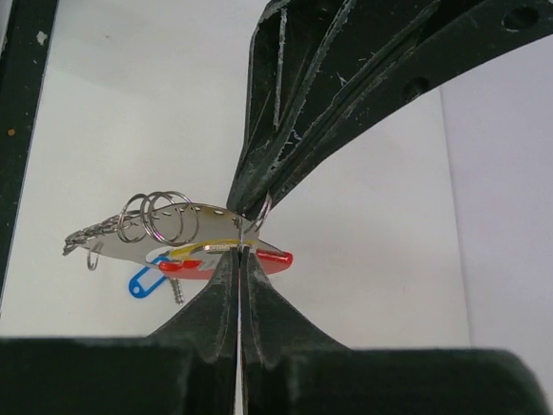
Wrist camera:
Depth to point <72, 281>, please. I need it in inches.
13 inches.
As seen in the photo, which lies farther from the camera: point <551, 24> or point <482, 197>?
Point <482, 197>.
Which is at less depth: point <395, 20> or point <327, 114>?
Point <395, 20>.
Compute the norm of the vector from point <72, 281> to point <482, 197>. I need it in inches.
27 inches.
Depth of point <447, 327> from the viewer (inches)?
27 inches.
